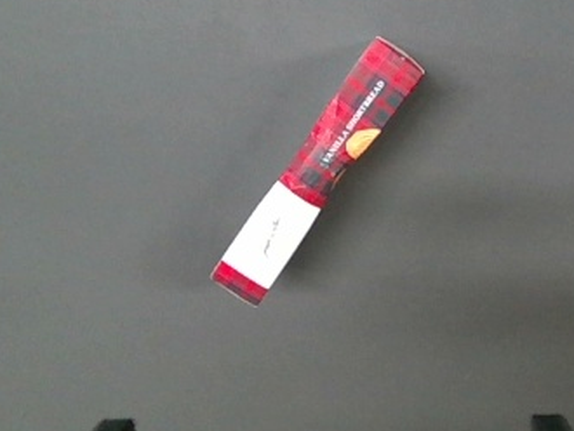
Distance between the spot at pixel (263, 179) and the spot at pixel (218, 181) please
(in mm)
about 37 millimetres
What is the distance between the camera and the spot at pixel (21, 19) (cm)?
about 55.1 centimetres
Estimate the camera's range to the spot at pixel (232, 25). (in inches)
about 20.9 inches
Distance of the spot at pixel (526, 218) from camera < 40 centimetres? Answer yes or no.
no
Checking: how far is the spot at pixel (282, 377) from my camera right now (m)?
about 0.607 metres
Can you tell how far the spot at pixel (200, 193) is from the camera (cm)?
about 57.0 centimetres
